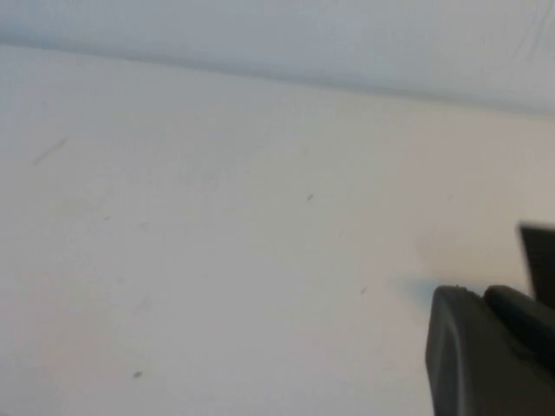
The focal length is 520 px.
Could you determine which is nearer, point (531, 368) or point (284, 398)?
point (531, 368)

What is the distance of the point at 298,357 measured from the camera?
0.29 metres

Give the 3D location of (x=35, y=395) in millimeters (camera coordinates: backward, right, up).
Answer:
(-258, -116, -88)

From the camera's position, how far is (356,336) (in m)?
0.30

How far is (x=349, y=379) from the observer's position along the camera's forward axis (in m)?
0.28

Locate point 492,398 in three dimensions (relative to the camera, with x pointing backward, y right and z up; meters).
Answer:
(-0.064, 0.027, -0.022)

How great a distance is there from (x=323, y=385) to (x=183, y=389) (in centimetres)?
7.1

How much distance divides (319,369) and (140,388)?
0.09m

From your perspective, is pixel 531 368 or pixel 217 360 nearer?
pixel 531 368

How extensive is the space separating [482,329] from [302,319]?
0.739ft

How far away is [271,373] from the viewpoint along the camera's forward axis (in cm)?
27.6

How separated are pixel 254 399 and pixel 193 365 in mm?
37

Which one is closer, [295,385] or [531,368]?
[531,368]

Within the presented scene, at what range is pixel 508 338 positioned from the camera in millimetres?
85

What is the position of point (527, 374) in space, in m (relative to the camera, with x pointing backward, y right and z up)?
(-0.073, 0.035, -0.022)

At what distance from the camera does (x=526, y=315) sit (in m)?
0.10

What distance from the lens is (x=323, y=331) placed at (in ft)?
0.99

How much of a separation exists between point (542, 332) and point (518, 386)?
0.90 inches

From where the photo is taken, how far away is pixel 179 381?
267 mm

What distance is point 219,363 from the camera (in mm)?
278
